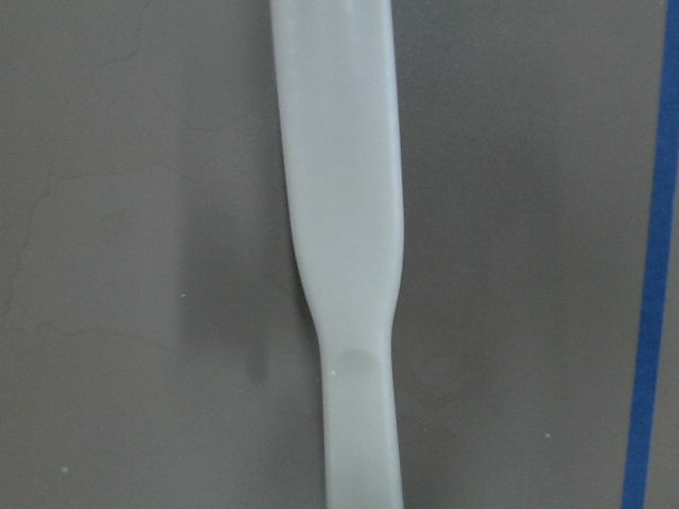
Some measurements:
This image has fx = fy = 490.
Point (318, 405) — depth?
22.1 cm.

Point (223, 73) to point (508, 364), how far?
17.8 cm.

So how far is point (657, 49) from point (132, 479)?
29.9 cm.

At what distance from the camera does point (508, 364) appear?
21.7 cm.

